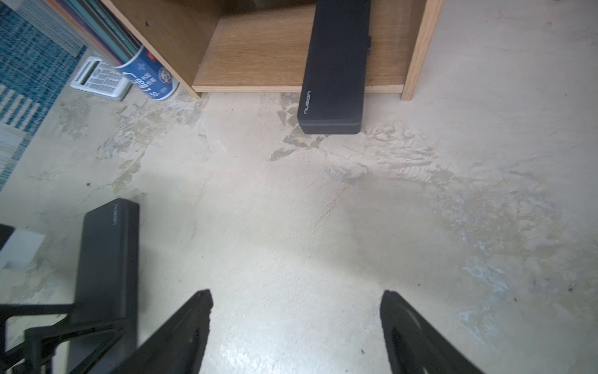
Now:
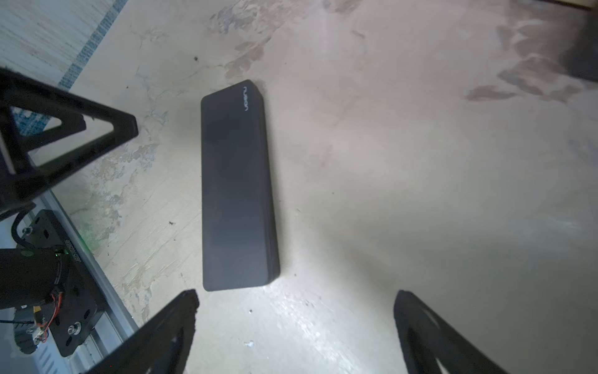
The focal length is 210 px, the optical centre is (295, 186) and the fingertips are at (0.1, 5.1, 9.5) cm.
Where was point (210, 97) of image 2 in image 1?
[89, 215]
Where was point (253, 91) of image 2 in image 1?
[124, 205]
